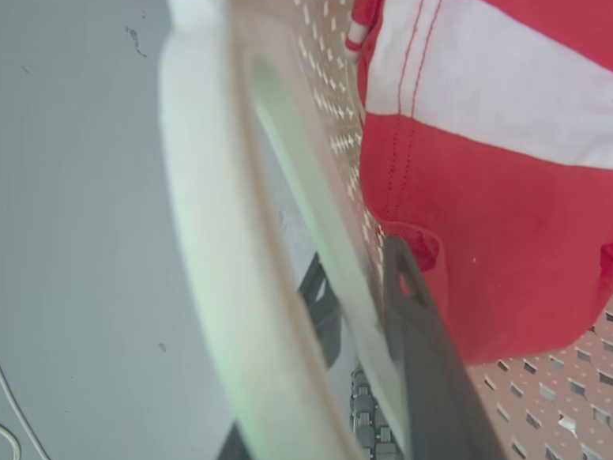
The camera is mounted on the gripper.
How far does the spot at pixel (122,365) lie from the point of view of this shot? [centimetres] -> It's about 61.7cm away.
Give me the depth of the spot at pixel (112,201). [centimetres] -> About 57.0cm from the camera.
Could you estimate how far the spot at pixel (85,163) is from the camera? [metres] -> It's about 0.563m away.
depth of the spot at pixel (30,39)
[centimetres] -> That's 53.7cm.
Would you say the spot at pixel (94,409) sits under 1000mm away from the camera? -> Yes
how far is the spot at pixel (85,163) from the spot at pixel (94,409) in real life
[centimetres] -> About 37.3cm.
